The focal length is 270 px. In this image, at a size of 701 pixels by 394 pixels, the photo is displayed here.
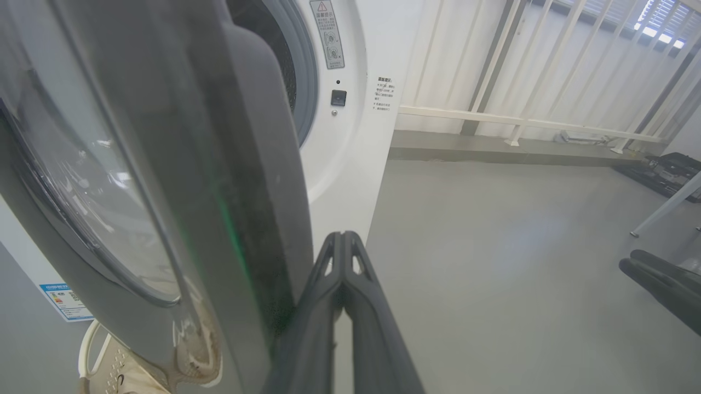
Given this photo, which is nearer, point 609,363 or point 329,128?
point 329,128

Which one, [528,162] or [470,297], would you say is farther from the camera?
[528,162]

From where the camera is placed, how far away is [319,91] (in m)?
0.380

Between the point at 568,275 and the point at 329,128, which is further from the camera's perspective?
the point at 568,275

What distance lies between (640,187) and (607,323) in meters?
1.381

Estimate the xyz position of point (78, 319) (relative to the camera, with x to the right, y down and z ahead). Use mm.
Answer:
(-514, 243, 480)

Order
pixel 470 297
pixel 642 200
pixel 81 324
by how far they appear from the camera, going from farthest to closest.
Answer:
pixel 642 200
pixel 470 297
pixel 81 324

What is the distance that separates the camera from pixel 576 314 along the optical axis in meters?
0.691

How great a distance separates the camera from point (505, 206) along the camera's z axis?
3.665ft

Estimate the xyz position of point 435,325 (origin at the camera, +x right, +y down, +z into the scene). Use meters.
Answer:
(0.196, 0.309, 0.612)

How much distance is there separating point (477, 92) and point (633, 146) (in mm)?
1254

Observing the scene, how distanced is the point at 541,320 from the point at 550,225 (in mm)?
525

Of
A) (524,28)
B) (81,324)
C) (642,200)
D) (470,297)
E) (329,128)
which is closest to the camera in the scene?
(329,128)

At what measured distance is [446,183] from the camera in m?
1.215

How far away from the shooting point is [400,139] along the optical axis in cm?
141.0

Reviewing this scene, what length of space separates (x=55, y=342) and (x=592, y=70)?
2.127m

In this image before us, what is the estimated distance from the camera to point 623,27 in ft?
3.822

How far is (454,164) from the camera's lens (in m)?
1.404

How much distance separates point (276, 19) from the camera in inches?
12.39

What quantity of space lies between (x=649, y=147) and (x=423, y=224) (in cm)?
197.7

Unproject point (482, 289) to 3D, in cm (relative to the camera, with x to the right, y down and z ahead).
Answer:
(35.7, 26.5, 72.2)

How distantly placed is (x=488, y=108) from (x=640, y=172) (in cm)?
111.8

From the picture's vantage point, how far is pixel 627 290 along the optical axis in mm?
799
